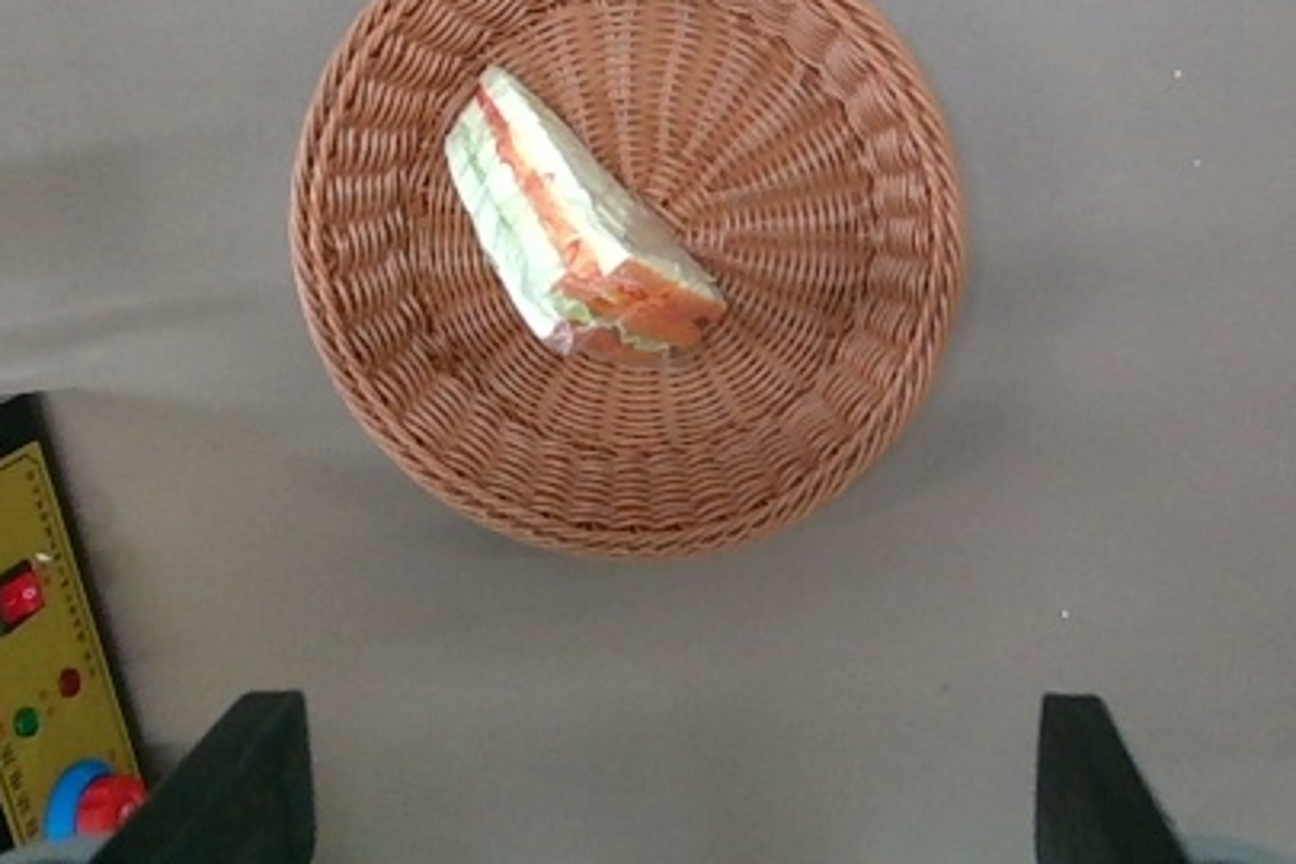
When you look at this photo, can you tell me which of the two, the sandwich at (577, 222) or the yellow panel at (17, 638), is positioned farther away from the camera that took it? The yellow panel sits farther back.
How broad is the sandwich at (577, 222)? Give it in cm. Probably around 6.4 cm.
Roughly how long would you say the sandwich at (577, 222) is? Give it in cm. It's about 13.9 cm long.
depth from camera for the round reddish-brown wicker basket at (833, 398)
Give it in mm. Maybe 580 mm.
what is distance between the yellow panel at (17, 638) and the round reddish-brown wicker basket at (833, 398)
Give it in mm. That's roughly 389 mm.
